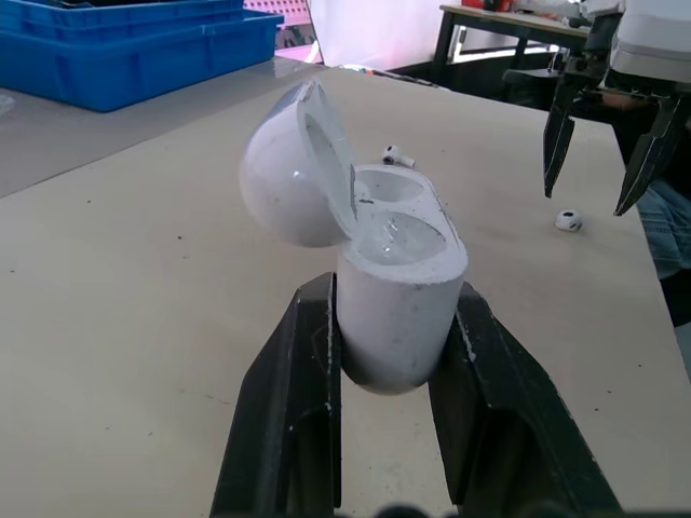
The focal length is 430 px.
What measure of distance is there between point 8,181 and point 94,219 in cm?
7.9

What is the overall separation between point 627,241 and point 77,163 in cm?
39.3

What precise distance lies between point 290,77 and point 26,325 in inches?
19.37

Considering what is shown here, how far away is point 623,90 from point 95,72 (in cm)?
40.0

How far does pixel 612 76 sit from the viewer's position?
225 millimetres

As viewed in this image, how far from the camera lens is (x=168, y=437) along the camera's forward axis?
0.145 meters

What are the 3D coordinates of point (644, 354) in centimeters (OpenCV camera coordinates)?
(14.5, 4.7, 20.6)

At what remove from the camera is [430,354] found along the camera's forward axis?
7.0cm

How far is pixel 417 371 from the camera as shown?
0.070 meters

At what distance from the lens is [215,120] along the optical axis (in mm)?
409

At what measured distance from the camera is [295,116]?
2.41 inches

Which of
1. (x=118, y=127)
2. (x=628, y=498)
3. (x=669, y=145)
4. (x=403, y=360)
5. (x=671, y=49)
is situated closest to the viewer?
(x=403, y=360)

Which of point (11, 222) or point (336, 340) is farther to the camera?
point (11, 222)

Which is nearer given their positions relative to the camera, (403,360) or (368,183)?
(403,360)

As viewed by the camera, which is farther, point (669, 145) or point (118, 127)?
point (118, 127)

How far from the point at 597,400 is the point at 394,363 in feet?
0.509

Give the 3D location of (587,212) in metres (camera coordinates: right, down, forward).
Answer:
(0.184, -0.036, 0.324)

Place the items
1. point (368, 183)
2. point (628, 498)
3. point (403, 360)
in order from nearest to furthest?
1. point (403, 360)
2. point (368, 183)
3. point (628, 498)

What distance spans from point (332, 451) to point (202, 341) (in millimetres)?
133

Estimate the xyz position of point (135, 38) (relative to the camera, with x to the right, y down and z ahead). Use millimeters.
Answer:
(-201, -210, 398)

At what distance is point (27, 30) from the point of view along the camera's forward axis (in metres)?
0.367

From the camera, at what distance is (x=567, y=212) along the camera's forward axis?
300mm

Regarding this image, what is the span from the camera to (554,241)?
283 mm
